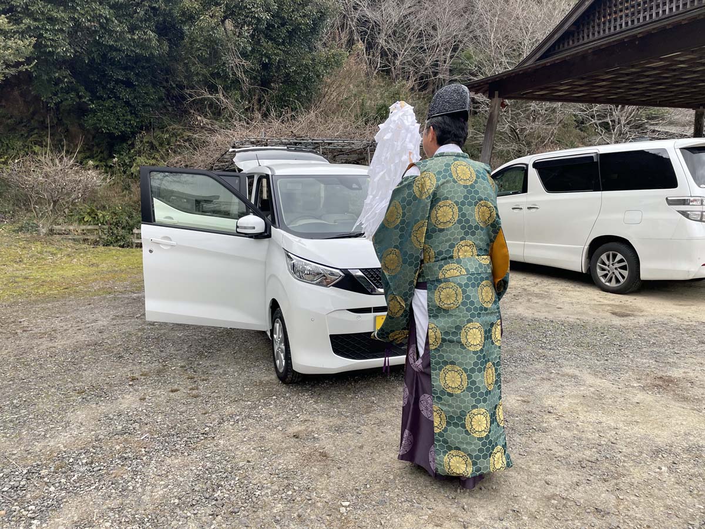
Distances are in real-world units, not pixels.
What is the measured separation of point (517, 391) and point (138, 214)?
1169cm

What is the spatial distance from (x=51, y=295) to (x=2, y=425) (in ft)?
13.6

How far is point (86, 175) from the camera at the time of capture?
36.1ft

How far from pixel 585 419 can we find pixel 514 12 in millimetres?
19780

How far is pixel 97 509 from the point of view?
2166mm

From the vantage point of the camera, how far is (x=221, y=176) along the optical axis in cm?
393

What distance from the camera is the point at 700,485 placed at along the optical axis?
2.28 m

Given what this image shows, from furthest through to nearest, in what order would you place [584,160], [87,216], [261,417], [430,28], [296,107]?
1. [430,28]
2. [296,107]
3. [87,216]
4. [584,160]
5. [261,417]

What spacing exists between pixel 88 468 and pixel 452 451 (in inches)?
73.6

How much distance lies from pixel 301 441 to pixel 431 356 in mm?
1059

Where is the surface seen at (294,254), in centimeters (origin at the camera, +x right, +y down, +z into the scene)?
(-40, -7, 324)

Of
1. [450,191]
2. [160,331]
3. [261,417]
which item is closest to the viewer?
[450,191]

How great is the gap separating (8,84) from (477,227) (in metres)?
18.2

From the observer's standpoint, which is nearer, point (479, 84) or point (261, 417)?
point (261, 417)

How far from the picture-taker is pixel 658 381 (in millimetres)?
3475

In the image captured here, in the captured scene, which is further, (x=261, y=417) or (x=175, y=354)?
(x=175, y=354)

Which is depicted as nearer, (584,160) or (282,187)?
(282,187)

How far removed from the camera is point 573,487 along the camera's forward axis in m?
2.28

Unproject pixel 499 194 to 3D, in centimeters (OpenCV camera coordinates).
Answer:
(227, -109, 740)

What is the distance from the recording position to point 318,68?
1550 centimetres

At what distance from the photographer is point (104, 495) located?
2.27 metres

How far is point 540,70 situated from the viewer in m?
8.48

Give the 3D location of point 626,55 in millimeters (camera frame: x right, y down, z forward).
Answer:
(4033, -3073, 7031)
